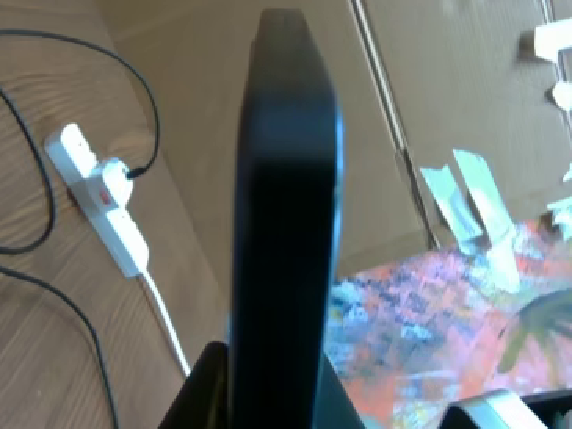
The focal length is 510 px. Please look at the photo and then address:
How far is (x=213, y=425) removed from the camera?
0.066 m

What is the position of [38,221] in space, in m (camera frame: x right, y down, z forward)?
(-0.248, 0.007, 0.491)

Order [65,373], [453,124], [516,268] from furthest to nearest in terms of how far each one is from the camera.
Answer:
[516,268] > [453,124] > [65,373]

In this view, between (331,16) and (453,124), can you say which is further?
(453,124)

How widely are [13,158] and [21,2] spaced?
0.249 metres

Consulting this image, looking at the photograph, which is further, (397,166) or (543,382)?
(543,382)

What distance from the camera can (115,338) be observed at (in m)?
0.568

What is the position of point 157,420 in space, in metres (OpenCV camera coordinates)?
(-0.154, 0.245, 0.607)

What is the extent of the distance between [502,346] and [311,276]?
1236 mm

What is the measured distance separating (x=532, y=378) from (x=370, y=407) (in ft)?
1.190

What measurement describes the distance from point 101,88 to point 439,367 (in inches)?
36.13

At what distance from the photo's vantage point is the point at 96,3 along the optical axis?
2.886 ft

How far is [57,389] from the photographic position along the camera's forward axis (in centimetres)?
44.2

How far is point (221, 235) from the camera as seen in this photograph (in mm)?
1044

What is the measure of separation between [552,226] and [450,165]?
25.3cm

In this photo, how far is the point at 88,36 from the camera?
784mm

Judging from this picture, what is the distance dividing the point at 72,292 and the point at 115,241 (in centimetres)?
11.2

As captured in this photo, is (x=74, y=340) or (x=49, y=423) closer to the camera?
(x=49, y=423)

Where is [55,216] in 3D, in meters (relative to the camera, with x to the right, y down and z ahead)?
(-0.243, 0.003, 0.519)

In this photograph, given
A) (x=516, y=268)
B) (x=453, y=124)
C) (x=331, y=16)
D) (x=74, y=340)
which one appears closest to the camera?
(x=74, y=340)

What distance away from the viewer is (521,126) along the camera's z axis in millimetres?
992

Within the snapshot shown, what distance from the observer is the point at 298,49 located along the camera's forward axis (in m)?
0.071

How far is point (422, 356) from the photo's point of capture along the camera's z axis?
116.3 cm
